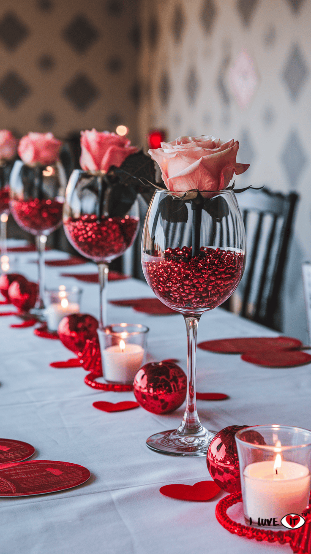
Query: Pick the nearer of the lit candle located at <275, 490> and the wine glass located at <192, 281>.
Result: the lit candle
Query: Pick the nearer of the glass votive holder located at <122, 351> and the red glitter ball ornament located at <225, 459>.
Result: the red glitter ball ornament
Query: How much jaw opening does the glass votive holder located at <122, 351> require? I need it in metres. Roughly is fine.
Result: That'd be about 0.05 metres.
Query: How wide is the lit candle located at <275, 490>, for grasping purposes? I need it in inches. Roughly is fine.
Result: Close to 2 inches.
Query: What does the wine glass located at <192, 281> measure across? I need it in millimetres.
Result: The wine glass located at <192, 281>: about 77 millimetres.
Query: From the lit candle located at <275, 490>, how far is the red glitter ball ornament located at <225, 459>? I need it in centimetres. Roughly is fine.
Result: Best guess: 7 centimetres.
